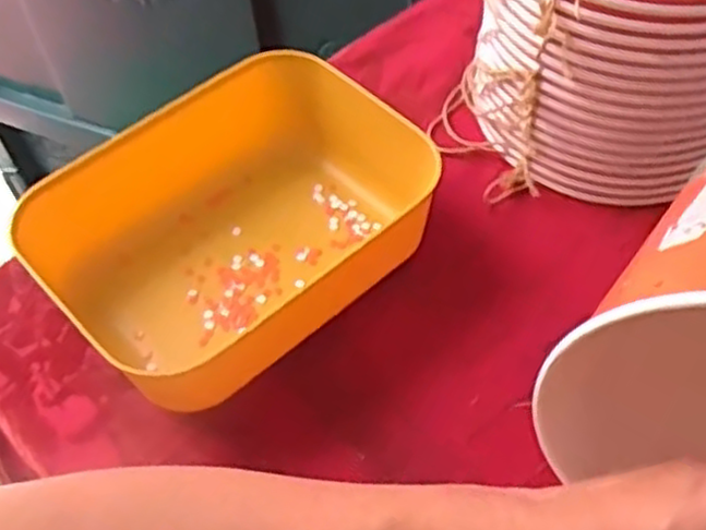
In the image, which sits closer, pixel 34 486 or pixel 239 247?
pixel 34 486

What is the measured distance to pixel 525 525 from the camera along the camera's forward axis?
28.0 centimetres

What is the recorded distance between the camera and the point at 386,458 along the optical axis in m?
0.370

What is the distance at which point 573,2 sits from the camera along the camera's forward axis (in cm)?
37.4

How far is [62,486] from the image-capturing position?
12.10 inches

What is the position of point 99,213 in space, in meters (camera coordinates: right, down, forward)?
(-0.133, -0.026, 0.427)

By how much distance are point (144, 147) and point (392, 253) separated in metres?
0.144

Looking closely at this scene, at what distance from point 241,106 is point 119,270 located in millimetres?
114

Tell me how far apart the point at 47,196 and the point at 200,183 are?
0.089 meters

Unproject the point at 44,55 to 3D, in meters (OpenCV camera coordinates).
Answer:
(-0.396, -0.265, 1.067)

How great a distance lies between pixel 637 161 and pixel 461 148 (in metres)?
0.102

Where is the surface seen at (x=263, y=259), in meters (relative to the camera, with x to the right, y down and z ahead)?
(-0.049, -0.002, 0.440)

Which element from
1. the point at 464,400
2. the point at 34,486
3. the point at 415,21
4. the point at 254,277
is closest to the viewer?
the point at 34,486

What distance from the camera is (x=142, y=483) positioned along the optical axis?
308mm

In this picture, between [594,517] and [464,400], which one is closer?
[594,517]

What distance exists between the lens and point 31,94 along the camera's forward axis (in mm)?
1118

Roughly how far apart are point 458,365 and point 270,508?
5.48 inches

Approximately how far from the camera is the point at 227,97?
0.455 metres

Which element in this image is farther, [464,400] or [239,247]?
[239,247]

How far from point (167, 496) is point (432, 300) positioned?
0.609 ft

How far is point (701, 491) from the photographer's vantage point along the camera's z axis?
0.872 feet

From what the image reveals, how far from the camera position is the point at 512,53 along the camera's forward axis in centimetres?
43.1

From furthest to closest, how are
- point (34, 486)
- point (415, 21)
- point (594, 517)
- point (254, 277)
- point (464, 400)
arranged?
point (415, 21), point (254, 277), point (464, 400), point (34, 486), point (594, 517)
